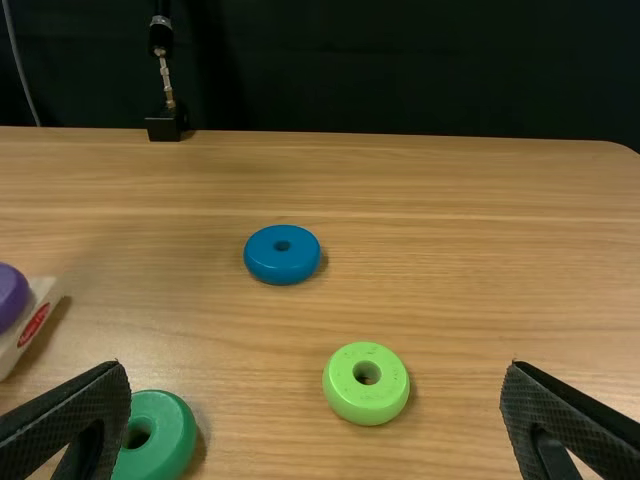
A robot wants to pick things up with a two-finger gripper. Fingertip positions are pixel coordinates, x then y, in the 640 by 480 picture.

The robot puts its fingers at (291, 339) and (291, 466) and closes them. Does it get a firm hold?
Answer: No

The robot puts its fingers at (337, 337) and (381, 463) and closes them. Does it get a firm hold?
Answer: Yes

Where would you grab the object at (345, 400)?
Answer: [[307, 377], [424, 404]]

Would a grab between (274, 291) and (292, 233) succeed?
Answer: Yes

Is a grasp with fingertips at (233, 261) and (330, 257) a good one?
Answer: Yes

